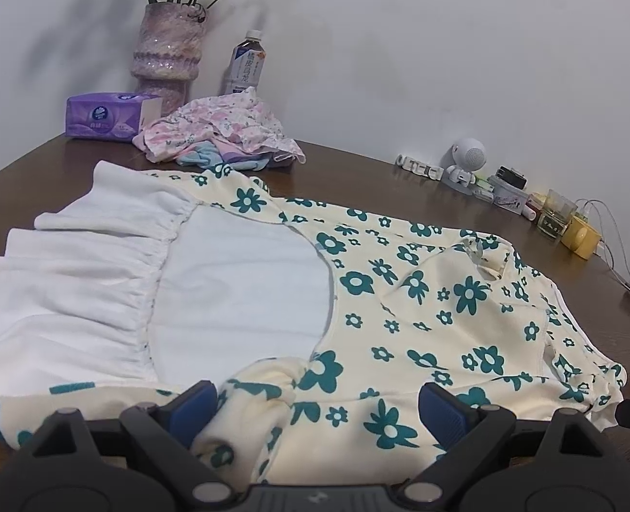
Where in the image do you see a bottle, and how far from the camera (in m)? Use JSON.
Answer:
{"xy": [247, 66], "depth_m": 0.606}

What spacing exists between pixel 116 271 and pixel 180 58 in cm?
50.7

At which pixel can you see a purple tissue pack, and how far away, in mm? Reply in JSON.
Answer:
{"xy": [106, 117], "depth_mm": 449}

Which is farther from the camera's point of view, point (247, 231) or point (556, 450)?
point (247, 231)

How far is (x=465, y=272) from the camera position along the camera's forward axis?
0.949ft

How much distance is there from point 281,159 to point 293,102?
0.29 metres

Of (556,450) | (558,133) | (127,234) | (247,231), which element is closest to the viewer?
(556,450)

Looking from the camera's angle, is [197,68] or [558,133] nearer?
[197,68]

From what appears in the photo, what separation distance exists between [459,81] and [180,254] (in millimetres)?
772

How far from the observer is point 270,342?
0.662 feet

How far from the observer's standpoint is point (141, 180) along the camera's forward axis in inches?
12.31

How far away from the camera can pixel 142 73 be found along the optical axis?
0.53 meters

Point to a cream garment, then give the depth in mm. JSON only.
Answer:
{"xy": [416, 301], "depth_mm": 281}

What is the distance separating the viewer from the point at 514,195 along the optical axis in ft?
2.68

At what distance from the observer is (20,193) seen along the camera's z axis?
28.2cm

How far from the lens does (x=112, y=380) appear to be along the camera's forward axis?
0.472 feet

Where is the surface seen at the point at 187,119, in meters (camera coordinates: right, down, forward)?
(-0.189, -0.211, 0.494)

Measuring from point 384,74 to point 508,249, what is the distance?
511 mm

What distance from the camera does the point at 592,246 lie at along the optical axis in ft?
2.33

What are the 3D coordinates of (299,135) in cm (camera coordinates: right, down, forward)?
(-3.4, -26.7, 76.3)
